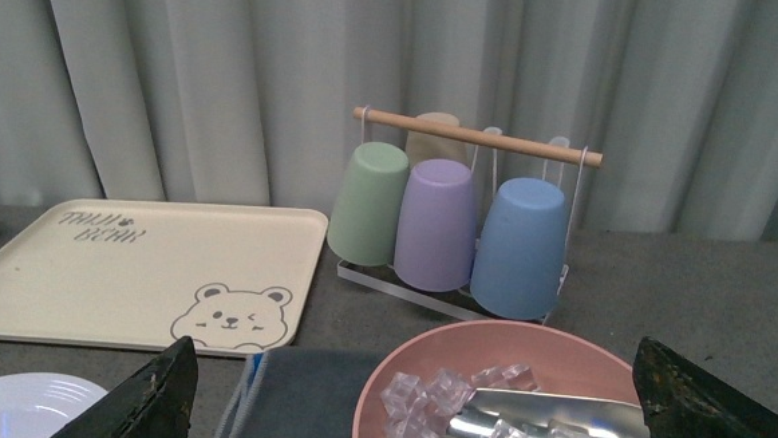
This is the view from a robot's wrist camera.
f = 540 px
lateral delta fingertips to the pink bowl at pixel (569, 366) About 142 mm to the right.
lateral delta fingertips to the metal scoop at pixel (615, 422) About 141 mm to the right.
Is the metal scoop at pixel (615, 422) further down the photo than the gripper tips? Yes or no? Yes.
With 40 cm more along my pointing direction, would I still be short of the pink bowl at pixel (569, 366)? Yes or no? No.
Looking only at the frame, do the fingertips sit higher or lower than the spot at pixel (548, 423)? The fingertips are higher in the frame.
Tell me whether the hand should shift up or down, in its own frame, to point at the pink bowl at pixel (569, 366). It's down in the gripper's frame.
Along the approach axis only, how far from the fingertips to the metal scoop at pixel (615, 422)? Roughly 138 mm.
